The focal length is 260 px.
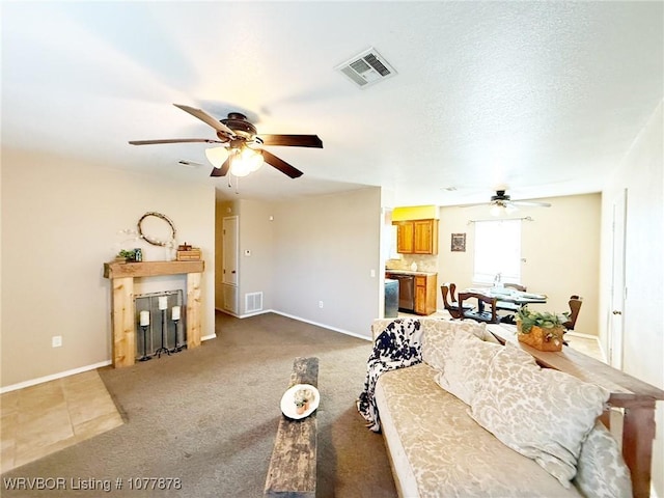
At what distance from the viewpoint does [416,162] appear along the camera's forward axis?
9.95 ft

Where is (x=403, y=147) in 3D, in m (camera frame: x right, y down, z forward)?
(0.70, -1.00, 2.58)

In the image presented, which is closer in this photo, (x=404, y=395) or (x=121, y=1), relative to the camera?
(x=121, y=1)

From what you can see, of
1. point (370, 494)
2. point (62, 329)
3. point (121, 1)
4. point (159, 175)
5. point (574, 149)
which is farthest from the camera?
point (159, 175)

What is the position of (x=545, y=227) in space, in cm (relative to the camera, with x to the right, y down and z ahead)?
(416, -42, 509)

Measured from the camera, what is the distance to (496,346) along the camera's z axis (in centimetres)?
188

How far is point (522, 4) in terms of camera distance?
1027 millimetres

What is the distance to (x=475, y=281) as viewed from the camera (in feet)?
19.5

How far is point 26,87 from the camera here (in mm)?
1622

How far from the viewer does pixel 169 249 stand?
3959 mm

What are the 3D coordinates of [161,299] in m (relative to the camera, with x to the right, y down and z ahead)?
(-2.45, 0.72, 3.74)

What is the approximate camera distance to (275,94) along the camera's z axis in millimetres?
1676

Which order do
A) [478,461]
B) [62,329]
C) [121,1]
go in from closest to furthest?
[121,1]
[478,461]
[62,329]

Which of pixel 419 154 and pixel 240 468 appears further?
pixel 419 154

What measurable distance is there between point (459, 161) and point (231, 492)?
139 inches

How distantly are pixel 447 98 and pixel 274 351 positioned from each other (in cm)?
373

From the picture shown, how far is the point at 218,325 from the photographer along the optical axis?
200 inches

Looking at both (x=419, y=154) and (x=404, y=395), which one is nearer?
(x=404, y=395)

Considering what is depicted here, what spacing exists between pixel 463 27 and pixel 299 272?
4.95 m

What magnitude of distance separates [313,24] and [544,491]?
2291 mm

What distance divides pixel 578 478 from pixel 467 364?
752mm

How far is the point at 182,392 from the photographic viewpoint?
2.79m

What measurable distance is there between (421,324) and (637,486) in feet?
4.79
